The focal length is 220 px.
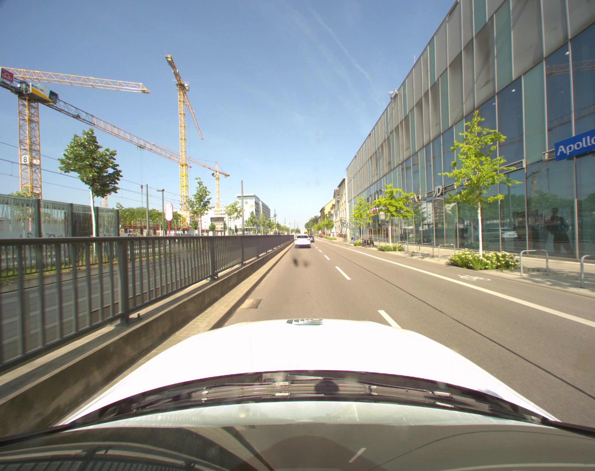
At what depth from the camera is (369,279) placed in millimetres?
7300

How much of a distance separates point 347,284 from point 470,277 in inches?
170

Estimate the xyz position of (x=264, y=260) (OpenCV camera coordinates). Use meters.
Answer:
(-1.77, 1.23, 10.57)

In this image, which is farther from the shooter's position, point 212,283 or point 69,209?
point 69,209

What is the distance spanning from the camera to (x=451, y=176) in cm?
974

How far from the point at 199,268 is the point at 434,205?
66.3 feet

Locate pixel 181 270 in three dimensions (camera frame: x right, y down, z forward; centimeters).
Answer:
(-207, 62, 385)

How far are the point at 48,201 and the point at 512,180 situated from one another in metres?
18.3

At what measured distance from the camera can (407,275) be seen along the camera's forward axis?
7953mm

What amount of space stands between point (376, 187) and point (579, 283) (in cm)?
2986

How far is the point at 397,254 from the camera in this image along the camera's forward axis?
1597cm

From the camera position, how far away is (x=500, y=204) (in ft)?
41.8

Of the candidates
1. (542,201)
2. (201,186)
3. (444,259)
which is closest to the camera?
(444,259)

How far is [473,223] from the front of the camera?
19647 millimetres

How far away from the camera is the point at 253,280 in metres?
6.68

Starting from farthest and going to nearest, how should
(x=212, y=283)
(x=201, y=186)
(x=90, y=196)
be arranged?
(x=201, y=186) > (x=90, y=196) > (x=212, y=283)

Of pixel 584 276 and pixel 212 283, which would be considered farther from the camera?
pixel 584 276

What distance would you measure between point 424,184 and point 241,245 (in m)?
19.4

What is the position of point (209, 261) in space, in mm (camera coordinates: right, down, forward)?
(-2062, 593, 4955)

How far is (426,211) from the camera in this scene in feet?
97.0

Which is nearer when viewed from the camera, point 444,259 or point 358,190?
point 444,259

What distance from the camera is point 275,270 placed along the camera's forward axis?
9516 millimetres

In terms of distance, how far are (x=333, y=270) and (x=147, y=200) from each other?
36793 mm
